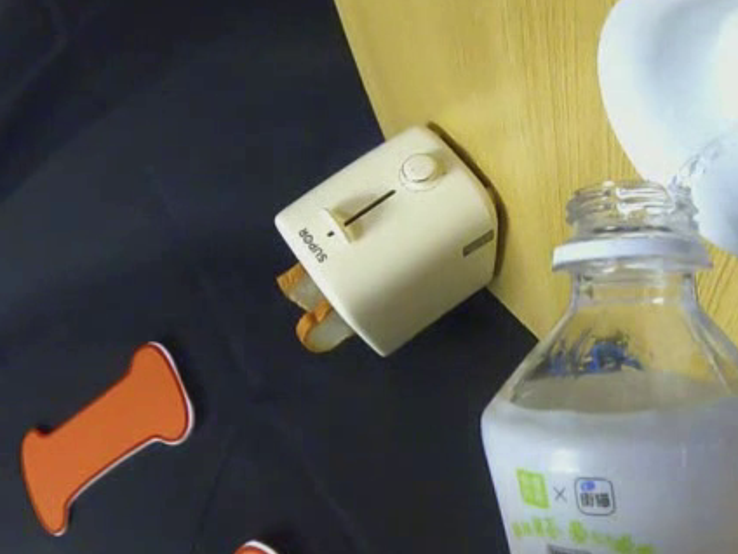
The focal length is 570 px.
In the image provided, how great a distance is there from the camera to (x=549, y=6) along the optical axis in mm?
223

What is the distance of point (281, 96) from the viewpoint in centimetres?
84.4

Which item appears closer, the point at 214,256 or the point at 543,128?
the point at 543,128

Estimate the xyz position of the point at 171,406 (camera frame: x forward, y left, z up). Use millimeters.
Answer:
(615, 244, -150)

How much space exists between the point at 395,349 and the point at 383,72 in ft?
1.05

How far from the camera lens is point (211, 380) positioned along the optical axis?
2.036 ft

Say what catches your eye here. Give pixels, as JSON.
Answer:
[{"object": "clear water bottle", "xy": [636, 495]}]

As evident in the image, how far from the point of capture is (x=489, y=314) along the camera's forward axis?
617 millimetres

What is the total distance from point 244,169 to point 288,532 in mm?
530

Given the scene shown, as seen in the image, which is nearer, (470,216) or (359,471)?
(470,216)

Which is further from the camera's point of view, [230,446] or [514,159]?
[230,446]

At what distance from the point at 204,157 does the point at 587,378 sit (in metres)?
0.81

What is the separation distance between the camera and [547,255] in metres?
0.42

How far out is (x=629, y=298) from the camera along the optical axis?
91 millimetres

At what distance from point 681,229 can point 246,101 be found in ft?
2.82

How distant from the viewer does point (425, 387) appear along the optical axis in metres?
0.58

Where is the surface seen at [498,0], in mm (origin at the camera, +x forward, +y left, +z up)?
(257, -48, 164)

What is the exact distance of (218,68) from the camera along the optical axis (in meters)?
0.85
